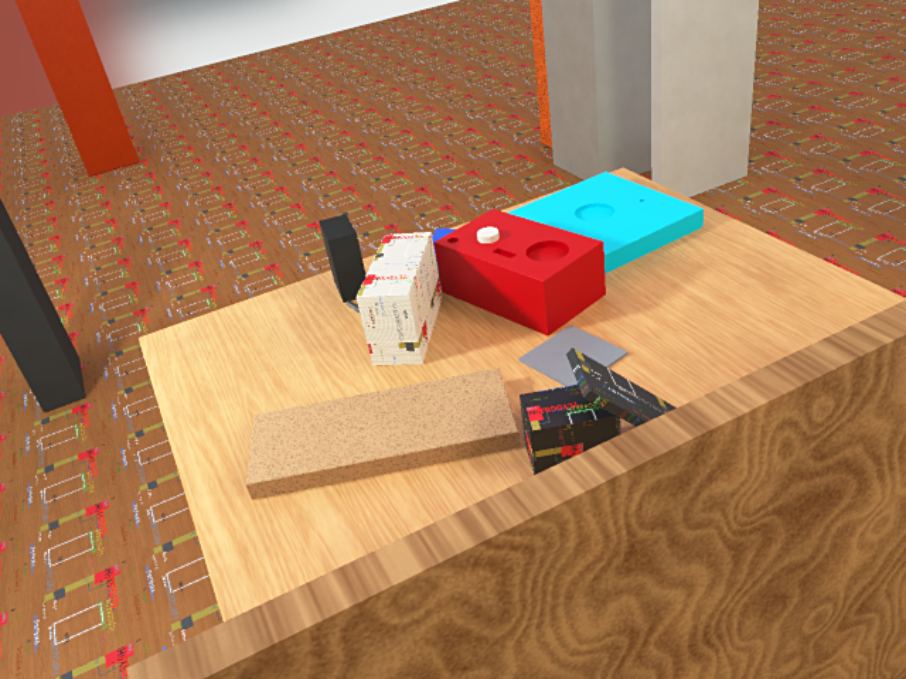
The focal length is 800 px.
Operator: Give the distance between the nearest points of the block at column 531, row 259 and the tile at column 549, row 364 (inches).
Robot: about 0.3in
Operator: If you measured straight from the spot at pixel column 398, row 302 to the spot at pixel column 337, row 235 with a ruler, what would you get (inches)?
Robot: about 7.0in
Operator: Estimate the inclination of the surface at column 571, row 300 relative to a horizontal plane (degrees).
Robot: about 90 deg
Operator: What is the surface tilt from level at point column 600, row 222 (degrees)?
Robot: about 7 deg
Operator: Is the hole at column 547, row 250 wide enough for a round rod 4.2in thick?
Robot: no
